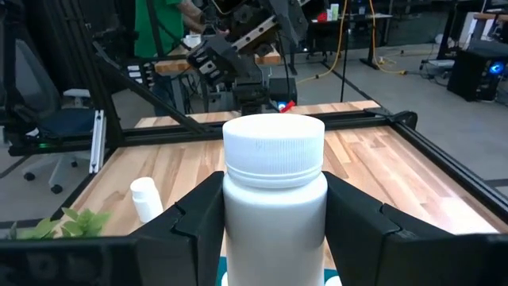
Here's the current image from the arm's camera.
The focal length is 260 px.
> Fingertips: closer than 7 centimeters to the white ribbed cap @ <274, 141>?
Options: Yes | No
Yes
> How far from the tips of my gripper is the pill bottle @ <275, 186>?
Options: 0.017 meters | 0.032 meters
0.032 meters
